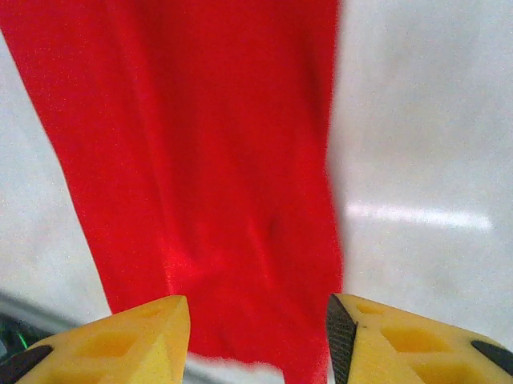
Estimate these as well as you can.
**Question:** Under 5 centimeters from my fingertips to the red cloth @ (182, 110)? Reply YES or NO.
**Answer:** NO

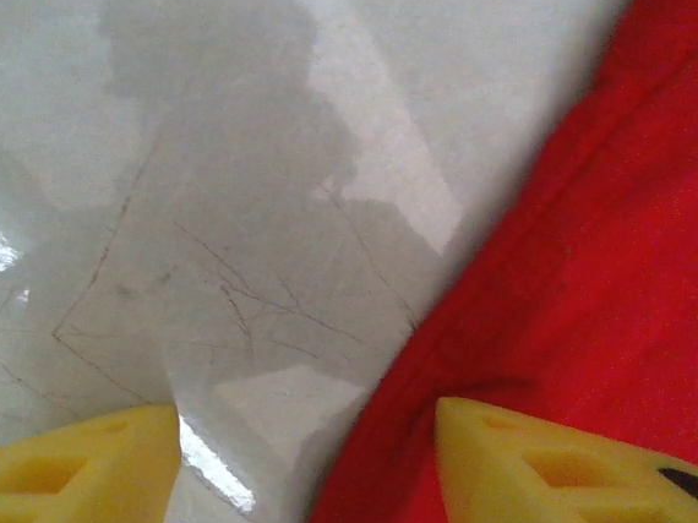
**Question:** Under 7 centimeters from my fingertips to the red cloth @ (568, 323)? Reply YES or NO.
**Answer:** YES

